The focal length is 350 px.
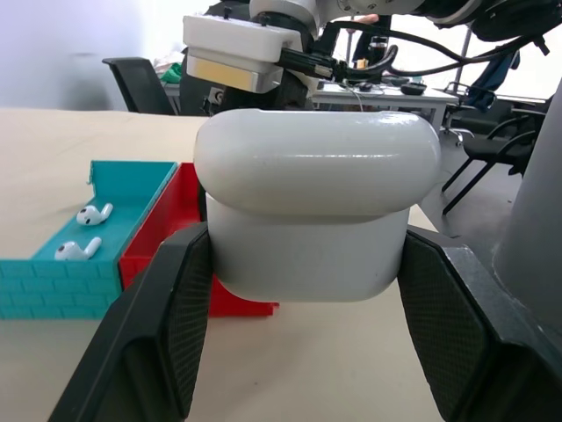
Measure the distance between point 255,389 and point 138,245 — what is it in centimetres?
10.6

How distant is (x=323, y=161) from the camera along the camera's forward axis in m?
0.071

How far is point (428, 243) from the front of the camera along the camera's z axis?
0.263 feet

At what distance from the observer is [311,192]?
72 mm

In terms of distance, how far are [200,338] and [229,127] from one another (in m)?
0.049

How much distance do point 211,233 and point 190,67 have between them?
0.113 metres

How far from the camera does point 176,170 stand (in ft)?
1.018

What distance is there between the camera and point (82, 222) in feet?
0.921

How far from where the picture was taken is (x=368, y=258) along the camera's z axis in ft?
0.279

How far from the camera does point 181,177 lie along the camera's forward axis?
0.317 m

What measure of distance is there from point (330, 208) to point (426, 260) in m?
0.026

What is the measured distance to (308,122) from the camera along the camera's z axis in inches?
2.95

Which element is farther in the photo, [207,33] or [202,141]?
[207,33]

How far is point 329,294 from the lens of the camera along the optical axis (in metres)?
0.088

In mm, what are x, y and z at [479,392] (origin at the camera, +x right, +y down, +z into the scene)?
(36, 33, 62)

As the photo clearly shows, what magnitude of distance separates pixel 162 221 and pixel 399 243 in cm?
20.9

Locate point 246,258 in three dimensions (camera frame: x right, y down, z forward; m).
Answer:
(-0.008, 0.012, 0.086)

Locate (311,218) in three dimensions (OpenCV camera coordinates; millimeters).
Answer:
(7, 1, 81)

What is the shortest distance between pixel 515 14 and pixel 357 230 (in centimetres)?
28.6

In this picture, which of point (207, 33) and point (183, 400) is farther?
point (207, 33)

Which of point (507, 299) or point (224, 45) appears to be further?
point (224, 45)
